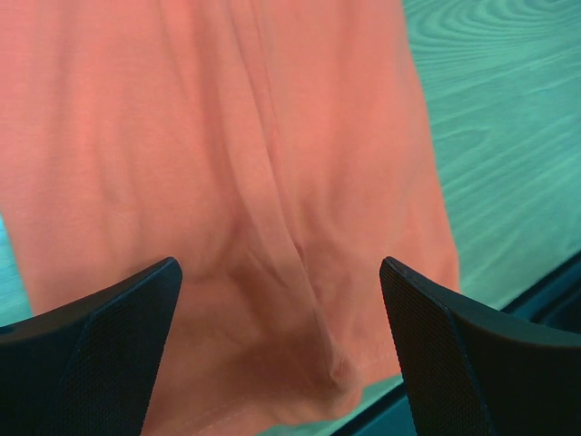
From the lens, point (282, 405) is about 170 mm away.
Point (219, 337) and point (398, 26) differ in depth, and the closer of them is point (219, 337).
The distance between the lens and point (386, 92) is 199 mm.
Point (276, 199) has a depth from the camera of 171 mm.
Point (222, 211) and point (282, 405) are 97 mm apart.
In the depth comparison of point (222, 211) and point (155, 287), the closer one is point (155, 287).
